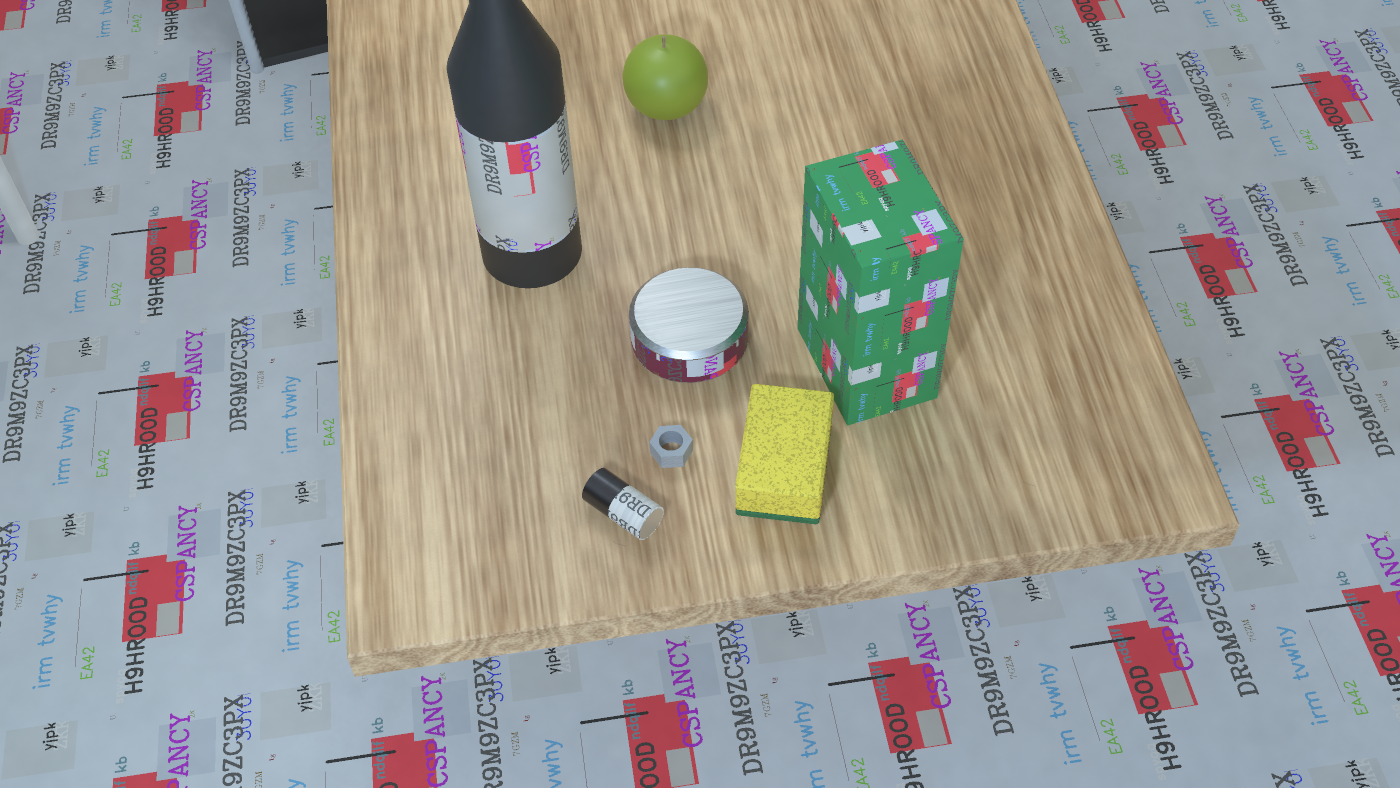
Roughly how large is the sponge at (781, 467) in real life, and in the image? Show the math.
Real size ≈ 9.2 cm
Edges: (775, 519), (791, 388)
Apparent size = √((791 − 775)² + (519 − 388)²) = 132 px
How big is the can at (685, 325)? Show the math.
Real size ≈ 8.3 cm
Edges: (629, 325), (748, 325)
Apparent size = 748 − 629 = 119 px
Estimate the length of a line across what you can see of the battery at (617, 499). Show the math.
Real size ≈ 5.5 cm
Edges: (588, 479), (656, 527)
Apparent size = √((656 − 588)² + (527 − 479)²) = 83 px
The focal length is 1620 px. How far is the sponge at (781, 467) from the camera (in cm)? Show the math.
Distance from the camera = focal length × real size / apparent size = 1620 × 9.2 / 132 = 112.9 cm
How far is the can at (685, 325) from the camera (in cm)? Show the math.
Distance from the camera = focal length × real size / apparent size = 1620 × 8.3 / 119 = 113.0 cm
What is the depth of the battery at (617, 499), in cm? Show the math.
Distance from the camera = focal length × real size / apparent size = 1620 × 5.5 / 83 = 107.3 cm
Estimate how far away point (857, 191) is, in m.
1.026
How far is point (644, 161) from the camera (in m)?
1.280
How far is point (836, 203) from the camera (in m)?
1.020
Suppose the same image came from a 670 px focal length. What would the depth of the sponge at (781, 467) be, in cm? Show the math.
Distance from the camera = focal length × real size / apparent size = 670 × 9.2 / 132 = 46.7 cm
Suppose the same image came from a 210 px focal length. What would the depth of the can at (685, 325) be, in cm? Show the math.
Distance from the camera = focal length × real size / apparent size = 210 × 8.3 / 119 = 14.6 cm
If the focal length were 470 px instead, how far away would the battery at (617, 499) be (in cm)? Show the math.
Distance from the camera = focal length × real size / apparent size = 470 × 5.5 / 83 = 31.1 cm
